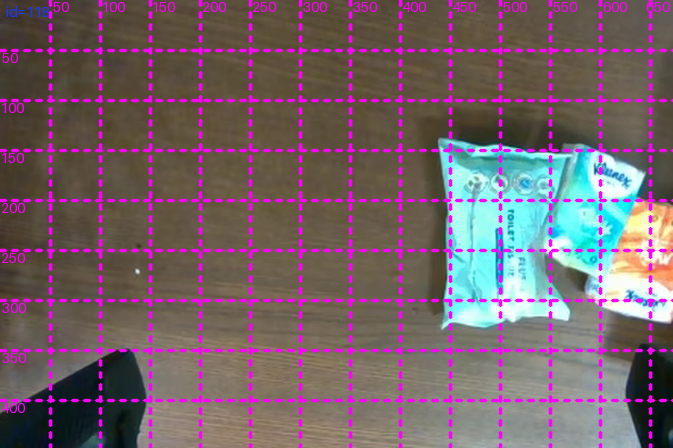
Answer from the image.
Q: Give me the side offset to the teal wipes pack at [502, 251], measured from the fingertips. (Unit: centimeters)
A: Right by 7.1 cm
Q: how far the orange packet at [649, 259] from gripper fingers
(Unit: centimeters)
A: 28.7 cm
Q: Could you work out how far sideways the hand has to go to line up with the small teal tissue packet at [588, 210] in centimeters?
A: Right by 12.7 cm
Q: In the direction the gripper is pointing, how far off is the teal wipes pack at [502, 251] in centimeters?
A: 19.4 cm
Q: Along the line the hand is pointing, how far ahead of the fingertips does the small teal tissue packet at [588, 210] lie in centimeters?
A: 20.7 cm
